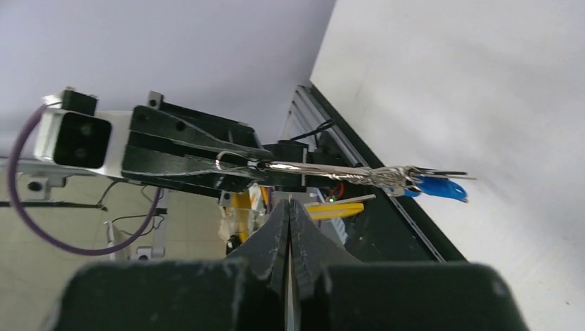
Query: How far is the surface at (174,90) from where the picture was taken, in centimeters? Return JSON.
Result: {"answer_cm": 69.0}
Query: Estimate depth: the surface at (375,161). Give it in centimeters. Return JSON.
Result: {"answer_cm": 45.7}
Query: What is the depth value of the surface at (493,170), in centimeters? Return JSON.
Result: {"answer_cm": 29.0}
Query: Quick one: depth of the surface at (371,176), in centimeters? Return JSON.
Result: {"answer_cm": 23.9}
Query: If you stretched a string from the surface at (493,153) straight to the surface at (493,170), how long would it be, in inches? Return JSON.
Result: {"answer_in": 0.6}
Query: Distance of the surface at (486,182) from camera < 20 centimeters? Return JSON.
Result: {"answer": false}
